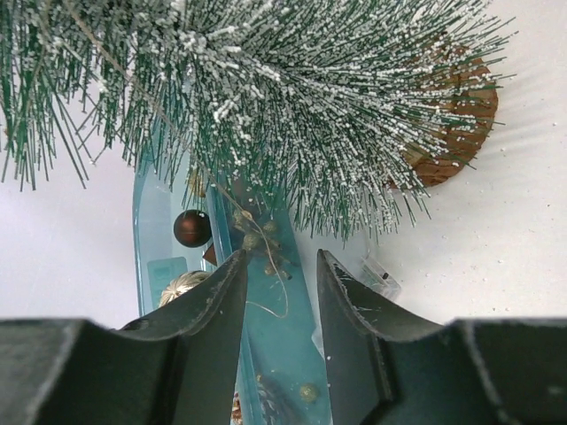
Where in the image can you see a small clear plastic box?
[380, 277]

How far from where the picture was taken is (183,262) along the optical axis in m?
0.446

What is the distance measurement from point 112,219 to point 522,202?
0.566 meters

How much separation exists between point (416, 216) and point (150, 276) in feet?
1.113

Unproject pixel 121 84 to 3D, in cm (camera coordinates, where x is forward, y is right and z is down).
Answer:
(9.7, -4.7, -3.7)

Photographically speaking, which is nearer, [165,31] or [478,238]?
[165,31]

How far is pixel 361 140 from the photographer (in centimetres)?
12.9

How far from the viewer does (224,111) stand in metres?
0.100

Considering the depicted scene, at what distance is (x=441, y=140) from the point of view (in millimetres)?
142

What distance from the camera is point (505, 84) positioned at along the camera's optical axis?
0.165 meters

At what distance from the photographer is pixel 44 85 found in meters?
0.096

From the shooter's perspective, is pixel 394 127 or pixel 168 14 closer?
pixel 168 14

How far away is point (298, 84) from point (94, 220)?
54.0 centimetres

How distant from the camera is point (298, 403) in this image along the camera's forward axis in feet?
0.764

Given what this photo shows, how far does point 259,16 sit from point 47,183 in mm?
551

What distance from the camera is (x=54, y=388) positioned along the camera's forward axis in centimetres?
3.1

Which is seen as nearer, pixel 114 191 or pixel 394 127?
pixel 394 127

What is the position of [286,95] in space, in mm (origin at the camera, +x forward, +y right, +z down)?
(108, 0, -38)
